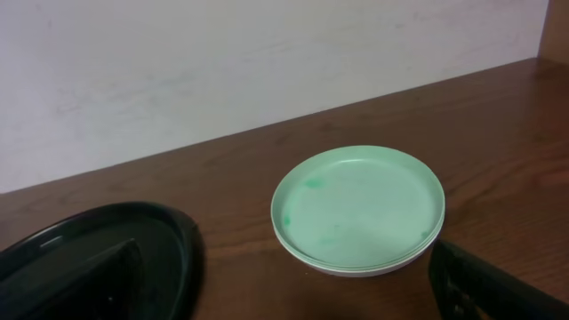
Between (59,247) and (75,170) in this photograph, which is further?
(75,170)

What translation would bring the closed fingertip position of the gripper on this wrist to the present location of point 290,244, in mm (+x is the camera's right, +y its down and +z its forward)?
(9, 57, 212)

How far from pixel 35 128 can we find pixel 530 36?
3.300ft

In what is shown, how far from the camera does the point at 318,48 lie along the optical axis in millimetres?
543

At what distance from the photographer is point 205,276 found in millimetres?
317

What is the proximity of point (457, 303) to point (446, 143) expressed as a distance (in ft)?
1.267

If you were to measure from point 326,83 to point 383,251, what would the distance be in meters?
0.385

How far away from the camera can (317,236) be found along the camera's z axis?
1.043 feet

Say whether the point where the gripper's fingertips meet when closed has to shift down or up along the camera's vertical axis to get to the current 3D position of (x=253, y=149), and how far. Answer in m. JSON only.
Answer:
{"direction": "up", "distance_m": 0.052}

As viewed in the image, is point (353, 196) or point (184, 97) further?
point (184, 97)

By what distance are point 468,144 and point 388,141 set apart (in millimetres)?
109

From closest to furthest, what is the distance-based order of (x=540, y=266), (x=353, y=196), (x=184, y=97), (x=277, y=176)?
(x=540, y=266) → (x=353, y=196) → (x=277, y=176) → (x=184, y=97)

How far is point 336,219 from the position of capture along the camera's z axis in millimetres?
333

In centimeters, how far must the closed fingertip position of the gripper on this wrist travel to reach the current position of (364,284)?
20.1

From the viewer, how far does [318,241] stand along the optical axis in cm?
31.2

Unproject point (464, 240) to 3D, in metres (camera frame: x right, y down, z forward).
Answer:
(0.176, 0.079, 0.276)

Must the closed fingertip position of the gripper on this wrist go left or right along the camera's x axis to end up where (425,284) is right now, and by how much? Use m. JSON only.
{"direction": "right", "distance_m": 0.124}

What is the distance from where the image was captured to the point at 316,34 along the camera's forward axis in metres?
0.529

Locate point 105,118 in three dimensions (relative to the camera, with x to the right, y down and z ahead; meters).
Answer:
(-0.353, -0.080, 0.572)

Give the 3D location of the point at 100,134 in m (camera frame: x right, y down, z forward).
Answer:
(-0.373, -0.050, 0.591)

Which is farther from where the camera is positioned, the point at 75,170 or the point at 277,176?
the point at 75,170

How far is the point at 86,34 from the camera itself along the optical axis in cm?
49.2

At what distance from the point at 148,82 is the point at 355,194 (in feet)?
1.426

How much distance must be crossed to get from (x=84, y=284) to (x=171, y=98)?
0.544 m

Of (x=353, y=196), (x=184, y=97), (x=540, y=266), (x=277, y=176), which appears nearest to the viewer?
(x=540, y=266)

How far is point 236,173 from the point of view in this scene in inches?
19.13

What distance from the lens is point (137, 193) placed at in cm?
51.0
